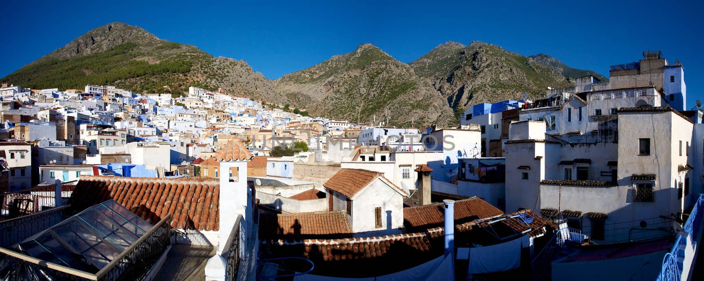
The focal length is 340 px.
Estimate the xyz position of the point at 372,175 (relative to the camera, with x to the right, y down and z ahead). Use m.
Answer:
(0.67, 1.16, 11.38)

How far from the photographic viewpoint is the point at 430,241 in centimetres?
1007

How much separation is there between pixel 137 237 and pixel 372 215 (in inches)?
304

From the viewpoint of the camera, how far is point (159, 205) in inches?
266

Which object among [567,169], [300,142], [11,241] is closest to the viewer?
[11,241]

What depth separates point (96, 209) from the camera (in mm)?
4652

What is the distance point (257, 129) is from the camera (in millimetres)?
64562

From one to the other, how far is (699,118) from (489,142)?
555 inches

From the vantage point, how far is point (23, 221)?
5324 millimetres

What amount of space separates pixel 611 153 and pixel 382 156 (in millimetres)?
13794

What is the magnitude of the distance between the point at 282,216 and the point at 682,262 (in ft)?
33.0

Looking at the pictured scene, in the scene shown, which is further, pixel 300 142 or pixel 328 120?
pixel 328 120

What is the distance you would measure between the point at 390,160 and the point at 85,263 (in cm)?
2094

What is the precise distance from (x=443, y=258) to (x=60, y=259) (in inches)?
279

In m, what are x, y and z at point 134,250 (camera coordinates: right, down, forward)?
(-2.64, 1.33, 4.16)

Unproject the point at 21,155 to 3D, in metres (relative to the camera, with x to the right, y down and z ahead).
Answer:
(-22.86, 1.05, 23.67)

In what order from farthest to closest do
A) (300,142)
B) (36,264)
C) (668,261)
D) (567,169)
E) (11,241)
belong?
(300,142) → (567,169) → (11,241) → (668,261) → (36,264)

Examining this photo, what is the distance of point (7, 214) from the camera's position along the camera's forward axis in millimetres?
7359

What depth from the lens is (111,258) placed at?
393cm

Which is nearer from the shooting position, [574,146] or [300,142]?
[574,146]

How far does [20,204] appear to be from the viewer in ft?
24.8

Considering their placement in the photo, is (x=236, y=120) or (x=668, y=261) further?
(x=236, y=120)

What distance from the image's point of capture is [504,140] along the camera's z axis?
2509 cm
